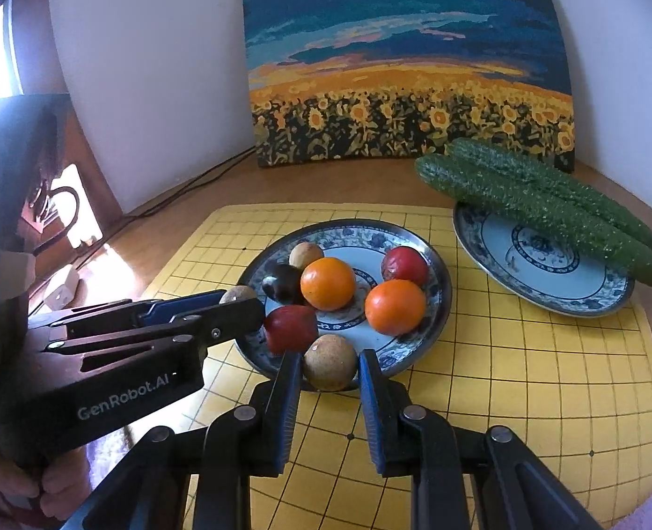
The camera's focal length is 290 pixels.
The point at (311, 170) closer than the point at (338, 251)? (Y/N) -> N
the depth at the point at (447, 310)? (in mm) -> 154 mm
Which is closest to the camera between the point at (354, 247) and the point at (289, 400)? -> the point at (289, 400)
Does the point at (113, 372) fall at a range of less than 30 mm from the camera? (Y/N) -> N
What distance is the point at (360, 503) from the camera at? (in mm) -> 100 mm
If you stretched a string from the point at (447, 310) straight to the point at (338, 251), how long would it be? (in mm) -> 104 mm
how far between the point at (113, 372) and the point at (311, 170)
(in mm) -> 368 mm
